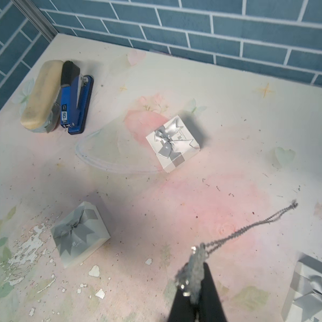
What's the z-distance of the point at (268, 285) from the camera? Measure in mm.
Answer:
239mm
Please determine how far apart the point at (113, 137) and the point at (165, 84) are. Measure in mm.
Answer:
166mm
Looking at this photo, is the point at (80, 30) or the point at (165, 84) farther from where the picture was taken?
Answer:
the point at (80, 30)
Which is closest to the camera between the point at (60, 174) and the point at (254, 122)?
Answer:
the point at (254, 122)
